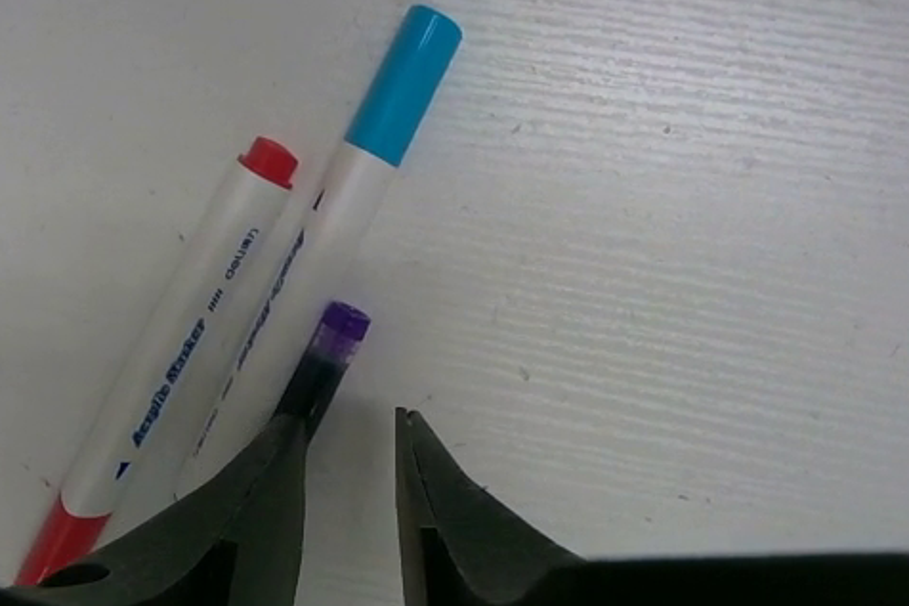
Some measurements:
Could you tell me how far to the left or right the purple pen is from the fingers? Say it as you would aloud.
=> Two millimetres to the left.
After going 46 millimetres forward, am I still short of the purple pen? Yes or no?
=> No.
